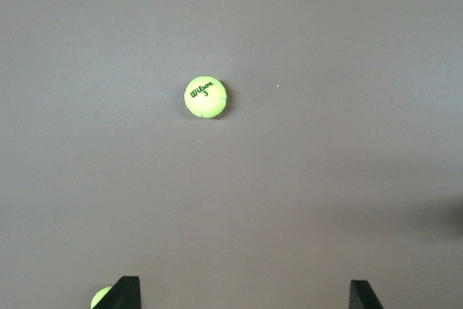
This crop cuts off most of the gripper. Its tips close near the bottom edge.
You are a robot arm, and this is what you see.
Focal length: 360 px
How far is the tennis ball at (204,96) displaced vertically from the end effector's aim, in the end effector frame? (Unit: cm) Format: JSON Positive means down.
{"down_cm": -13.5}
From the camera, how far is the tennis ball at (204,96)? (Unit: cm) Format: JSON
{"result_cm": 56.5}
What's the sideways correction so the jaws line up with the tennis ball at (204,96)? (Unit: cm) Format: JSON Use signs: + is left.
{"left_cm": 9.1}
